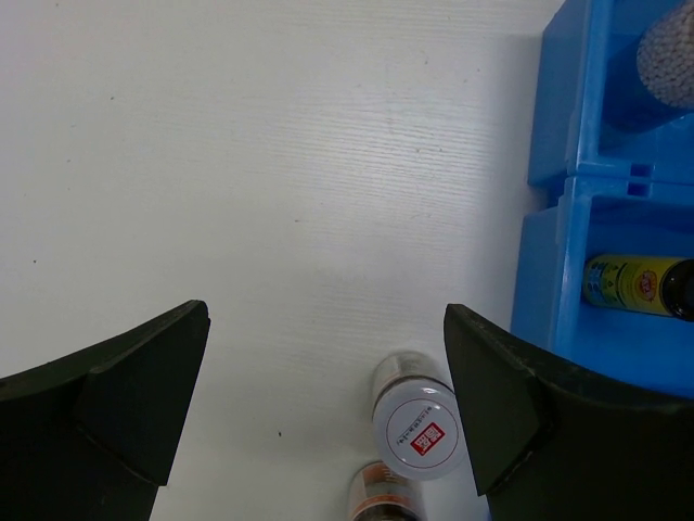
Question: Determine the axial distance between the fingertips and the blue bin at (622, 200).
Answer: 10.3 cm ahead.

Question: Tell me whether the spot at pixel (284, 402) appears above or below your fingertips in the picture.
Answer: The spot at pixel (284, 402) appears below the fingertips in the picture.

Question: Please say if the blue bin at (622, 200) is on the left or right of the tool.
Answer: right

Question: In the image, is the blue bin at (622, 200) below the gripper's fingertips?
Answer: No.

